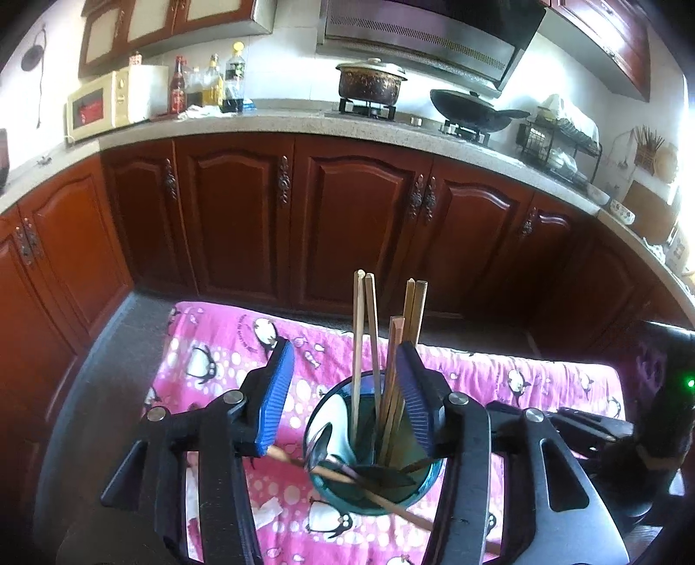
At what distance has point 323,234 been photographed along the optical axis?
0.856m

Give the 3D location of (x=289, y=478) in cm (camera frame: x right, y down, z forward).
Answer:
(-6.3, 22.4, 24.5)

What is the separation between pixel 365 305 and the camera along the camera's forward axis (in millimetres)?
192

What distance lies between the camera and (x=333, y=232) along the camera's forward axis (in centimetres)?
85.0

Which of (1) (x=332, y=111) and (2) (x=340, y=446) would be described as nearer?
(2) (x=340, y=446)

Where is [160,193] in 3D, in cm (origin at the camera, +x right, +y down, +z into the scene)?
(-63.9, -31.6, 73.4)

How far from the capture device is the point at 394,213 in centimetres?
80.1

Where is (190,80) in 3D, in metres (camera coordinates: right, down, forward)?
(-0.630, -0.838, 0.719)

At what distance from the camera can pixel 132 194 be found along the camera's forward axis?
2.386 ft

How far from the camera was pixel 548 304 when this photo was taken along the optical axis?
0.990 m

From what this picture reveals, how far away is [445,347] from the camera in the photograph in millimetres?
1080

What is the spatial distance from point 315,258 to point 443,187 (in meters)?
0.486

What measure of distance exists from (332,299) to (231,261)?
40.9 cm

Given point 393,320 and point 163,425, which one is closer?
point 163,425

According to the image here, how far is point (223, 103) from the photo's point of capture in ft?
2.391

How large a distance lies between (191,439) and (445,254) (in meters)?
0.930

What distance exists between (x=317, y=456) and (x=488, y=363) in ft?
0.996

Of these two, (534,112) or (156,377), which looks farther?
(534,112)

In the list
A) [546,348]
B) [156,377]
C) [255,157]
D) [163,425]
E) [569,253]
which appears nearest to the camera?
[163,425]

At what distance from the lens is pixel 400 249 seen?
882 millimetres

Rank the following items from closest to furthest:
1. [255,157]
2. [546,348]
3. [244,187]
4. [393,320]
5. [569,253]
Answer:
[393,320] < [255,157] < [244,187] < [569,253] < [546,348]

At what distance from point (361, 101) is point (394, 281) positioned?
689 millimetres

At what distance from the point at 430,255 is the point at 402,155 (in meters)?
0.363
